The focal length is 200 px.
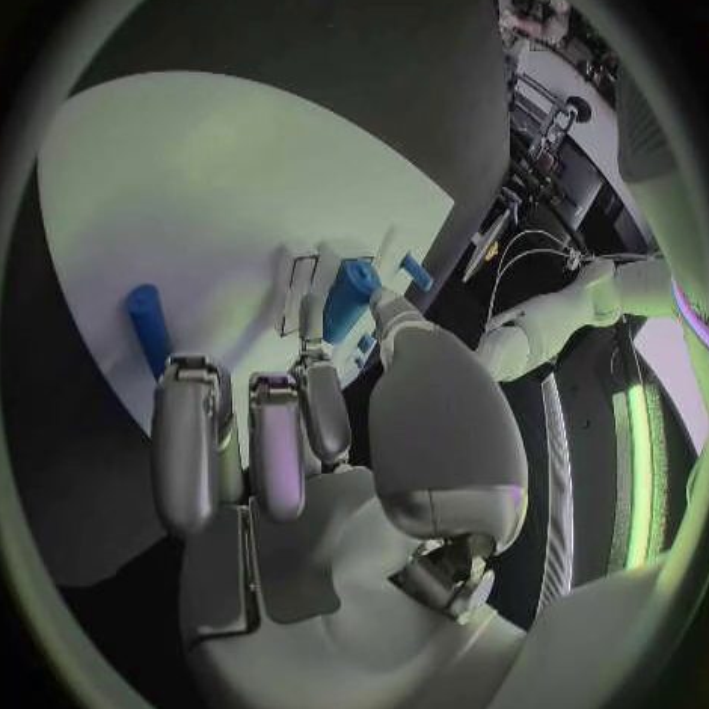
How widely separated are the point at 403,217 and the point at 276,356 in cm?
17.0

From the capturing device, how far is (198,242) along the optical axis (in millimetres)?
70

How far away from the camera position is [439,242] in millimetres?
329

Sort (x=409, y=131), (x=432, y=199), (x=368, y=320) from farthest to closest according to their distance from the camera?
(x=368, y=320), (x=432, y=199), (x=409, y=131)

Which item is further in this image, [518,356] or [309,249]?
[518,356]

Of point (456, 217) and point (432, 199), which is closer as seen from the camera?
point (432, 199)

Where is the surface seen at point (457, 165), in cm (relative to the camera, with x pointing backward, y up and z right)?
(-19.5, 19.3, 13.3)

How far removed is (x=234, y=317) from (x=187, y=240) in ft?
0.175

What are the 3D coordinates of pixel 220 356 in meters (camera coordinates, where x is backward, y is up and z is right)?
(-0.123, -0.001, -0.093)

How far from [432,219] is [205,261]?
0.268 meters

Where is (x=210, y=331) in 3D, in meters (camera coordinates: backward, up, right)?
(-0.104, 0.011, -0.088)

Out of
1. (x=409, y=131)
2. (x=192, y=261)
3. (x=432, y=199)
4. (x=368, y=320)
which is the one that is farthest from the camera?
(x=368, y=320)

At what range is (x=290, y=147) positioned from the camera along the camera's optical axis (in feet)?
0.244

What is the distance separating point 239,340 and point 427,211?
0.780ft

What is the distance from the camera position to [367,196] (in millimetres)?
135

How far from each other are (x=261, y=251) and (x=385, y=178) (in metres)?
0.105

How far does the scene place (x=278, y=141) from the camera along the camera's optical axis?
0.068 metres

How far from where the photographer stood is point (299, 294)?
0.132 m

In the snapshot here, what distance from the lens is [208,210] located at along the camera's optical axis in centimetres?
6.6

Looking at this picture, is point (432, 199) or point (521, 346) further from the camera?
point (521, 346)

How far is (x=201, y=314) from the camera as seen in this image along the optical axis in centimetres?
9.3

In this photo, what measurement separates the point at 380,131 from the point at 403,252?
0.148 m

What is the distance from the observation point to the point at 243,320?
122mm
